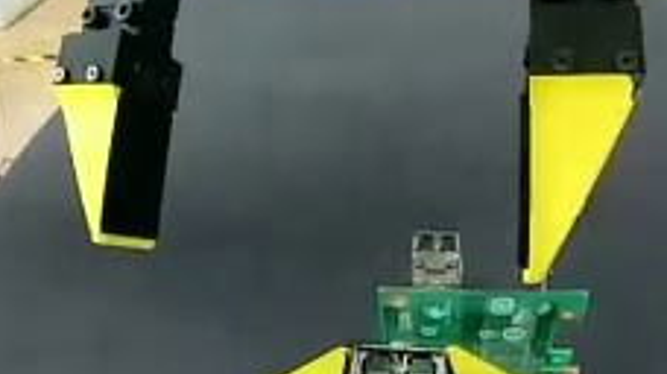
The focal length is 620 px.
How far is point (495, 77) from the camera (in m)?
0.54
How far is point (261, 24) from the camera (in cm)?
63.8
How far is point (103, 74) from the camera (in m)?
0.13
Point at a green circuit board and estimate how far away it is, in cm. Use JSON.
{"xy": [501, 325], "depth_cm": 19.4}
